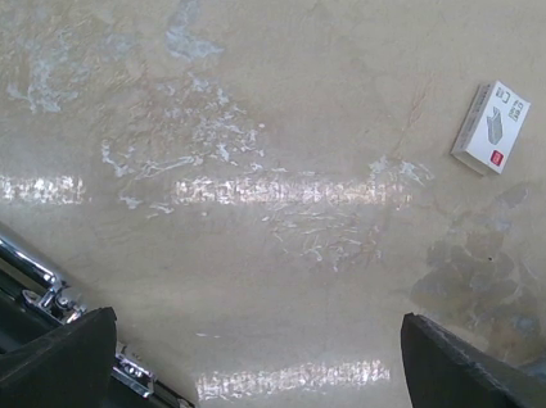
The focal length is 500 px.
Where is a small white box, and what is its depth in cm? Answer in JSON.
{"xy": [492, 126], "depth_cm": 31.8}
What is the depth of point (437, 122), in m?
0.325
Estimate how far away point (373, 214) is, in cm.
31.4
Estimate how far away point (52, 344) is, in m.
0.110
